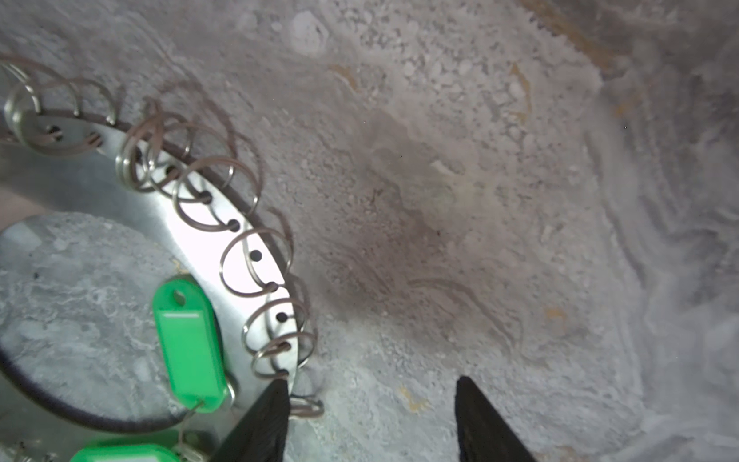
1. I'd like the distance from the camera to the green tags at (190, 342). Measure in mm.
107
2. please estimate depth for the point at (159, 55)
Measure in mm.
83
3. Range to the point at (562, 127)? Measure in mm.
90
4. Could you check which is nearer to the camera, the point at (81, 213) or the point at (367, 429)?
point at (81, 213)
